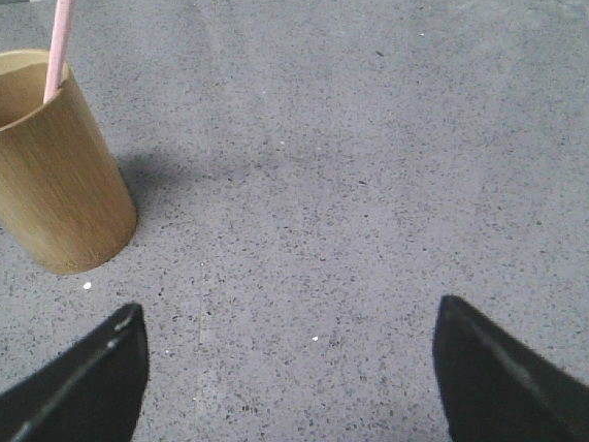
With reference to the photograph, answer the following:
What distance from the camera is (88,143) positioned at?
0.985ft

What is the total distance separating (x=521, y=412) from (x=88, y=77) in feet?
1.709

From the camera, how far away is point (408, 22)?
529 mm

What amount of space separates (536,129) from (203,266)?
287 millimetres

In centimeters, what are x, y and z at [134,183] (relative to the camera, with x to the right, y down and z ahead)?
(-12.9, -3.0, 40.9)

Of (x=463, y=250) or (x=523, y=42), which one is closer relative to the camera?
(x=463, y=250)

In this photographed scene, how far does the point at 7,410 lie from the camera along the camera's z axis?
0.071 meters

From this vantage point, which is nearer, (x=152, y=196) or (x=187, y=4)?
(x=152, y=196)

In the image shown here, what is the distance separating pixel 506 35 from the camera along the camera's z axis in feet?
1.639

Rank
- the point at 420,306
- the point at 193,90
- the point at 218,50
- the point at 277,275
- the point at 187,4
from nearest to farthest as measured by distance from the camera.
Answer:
the point at 420,306
the point at 277,275
the point at 193,90
the point at 218,50
the point at 187,4

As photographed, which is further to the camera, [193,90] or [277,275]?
[193,90]

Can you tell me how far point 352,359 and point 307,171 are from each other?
0.158 metres

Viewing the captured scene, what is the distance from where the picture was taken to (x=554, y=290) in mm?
323

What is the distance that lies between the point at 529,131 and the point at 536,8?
0.196m

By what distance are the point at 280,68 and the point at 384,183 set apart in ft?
0.594

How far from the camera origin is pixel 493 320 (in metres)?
0.314

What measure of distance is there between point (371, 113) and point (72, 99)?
252 mm

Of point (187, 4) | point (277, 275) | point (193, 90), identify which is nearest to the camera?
point (277, 275)

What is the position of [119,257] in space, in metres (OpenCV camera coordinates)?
(-0.125, 0.026, 0.363)

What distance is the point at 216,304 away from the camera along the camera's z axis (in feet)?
1.097

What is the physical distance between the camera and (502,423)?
8.6 centimetres

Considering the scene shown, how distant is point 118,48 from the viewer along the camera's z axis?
53.8 cm

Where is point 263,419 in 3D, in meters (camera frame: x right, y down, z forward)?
(-0.017, 0.109, 0.287)
